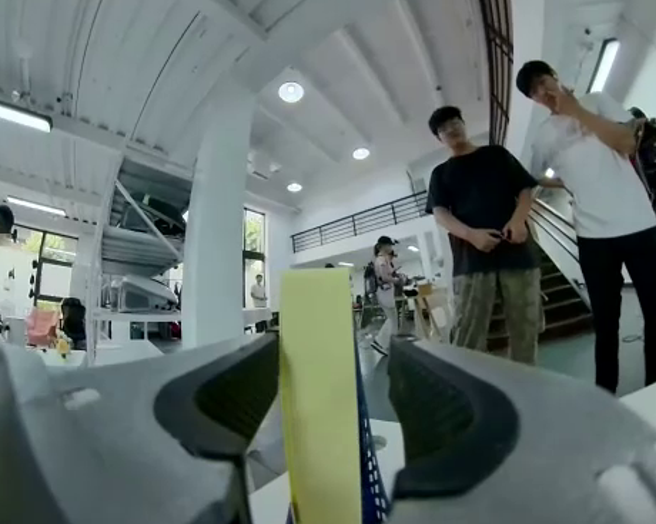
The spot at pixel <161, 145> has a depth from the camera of 79.5 in.
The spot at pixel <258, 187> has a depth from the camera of 300.1 in.
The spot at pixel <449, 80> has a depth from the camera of 175.7 in.
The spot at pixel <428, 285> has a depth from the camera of 73.6 in.
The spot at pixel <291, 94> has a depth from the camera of 145.6 in.
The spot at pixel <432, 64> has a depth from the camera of 157.5 in.
